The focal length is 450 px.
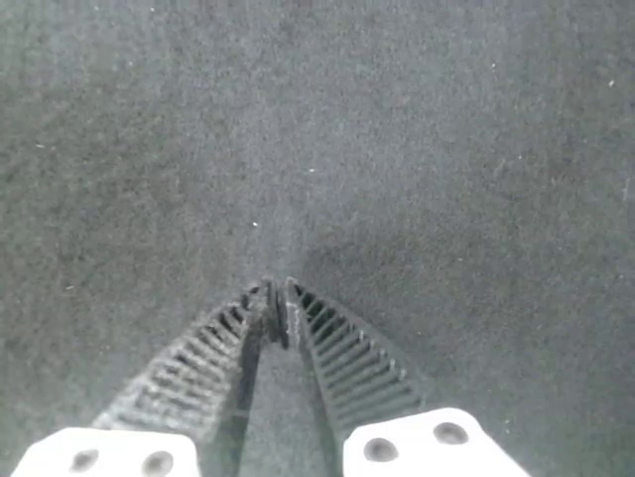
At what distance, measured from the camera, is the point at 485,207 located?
14.5cm

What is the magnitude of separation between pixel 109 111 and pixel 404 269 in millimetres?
107

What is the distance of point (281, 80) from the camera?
0.14 metres

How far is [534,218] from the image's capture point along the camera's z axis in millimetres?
145

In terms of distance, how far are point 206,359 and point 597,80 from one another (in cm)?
14.3

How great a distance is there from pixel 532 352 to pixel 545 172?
5.8 centimetres

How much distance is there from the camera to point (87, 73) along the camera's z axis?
0.472ft

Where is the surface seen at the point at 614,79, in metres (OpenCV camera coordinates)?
(0.096, -0.048, 0.143)

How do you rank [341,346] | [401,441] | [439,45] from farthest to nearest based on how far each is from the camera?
[439,45], [341,346], [401,441]

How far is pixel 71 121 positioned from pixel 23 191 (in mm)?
28

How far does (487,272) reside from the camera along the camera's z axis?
0.478 feet

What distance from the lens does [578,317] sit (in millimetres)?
147

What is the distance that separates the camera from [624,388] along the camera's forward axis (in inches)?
5.80

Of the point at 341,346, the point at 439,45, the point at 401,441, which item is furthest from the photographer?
the point at 439,45

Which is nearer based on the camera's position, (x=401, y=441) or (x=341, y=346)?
(x=401, y=441)

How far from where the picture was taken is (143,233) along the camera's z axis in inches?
5.75

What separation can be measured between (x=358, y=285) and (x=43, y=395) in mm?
110

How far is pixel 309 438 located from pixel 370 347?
6.1 cm

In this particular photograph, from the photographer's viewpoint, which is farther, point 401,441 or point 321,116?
point 321,116

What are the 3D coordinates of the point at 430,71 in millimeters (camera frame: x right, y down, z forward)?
(37, -51, 143)

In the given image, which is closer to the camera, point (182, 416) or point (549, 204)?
point (182, 416)

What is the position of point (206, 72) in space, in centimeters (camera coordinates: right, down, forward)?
(-3.3, -5.1, 14.4)

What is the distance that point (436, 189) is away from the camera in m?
0.14
